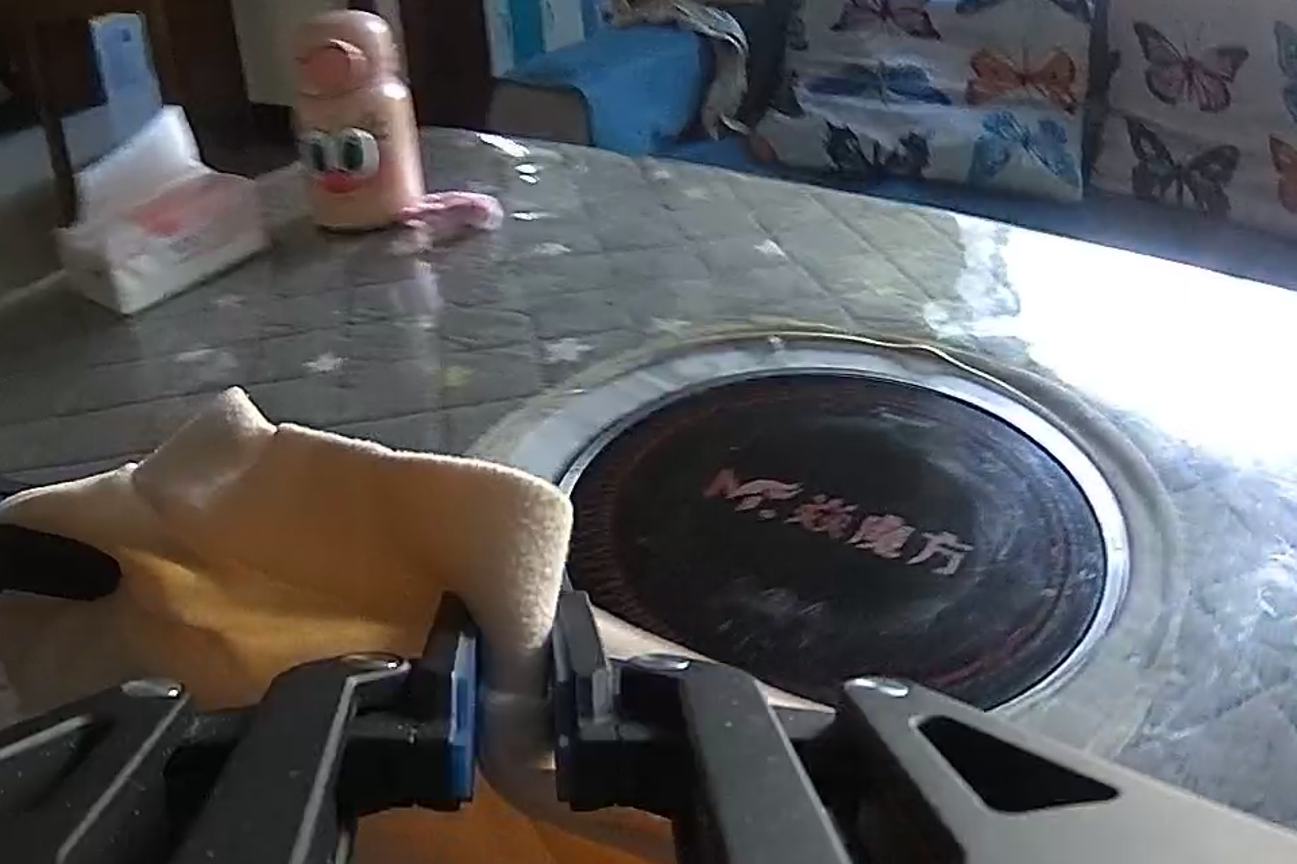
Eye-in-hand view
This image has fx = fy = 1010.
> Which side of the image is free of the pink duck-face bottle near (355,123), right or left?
right
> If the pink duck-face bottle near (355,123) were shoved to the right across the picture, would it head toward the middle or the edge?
the middle
